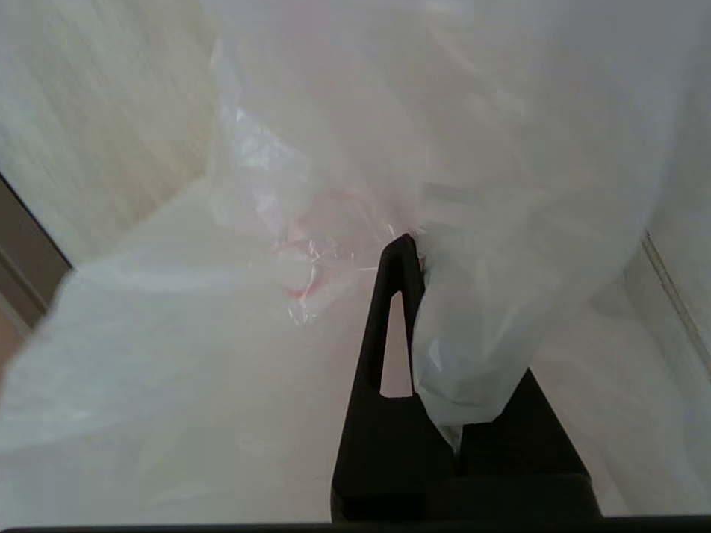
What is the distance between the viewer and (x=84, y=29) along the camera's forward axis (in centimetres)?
24.1

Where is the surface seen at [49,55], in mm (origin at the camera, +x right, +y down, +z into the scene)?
(-159, -110, 262)

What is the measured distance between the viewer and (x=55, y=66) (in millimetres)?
263

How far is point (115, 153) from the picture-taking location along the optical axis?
27.2 cm

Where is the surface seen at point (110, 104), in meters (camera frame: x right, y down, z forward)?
(-0.126, -0.084, 0.257)

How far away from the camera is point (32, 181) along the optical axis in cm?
31.8

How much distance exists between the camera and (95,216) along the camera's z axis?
0.303m

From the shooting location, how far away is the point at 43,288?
328 millimetres

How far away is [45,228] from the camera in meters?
0.332

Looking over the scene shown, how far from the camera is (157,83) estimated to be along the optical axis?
0.793 feet

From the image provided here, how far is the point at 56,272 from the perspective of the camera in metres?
0.336

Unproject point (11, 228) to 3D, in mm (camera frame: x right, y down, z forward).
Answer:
(-224, -25, 328)
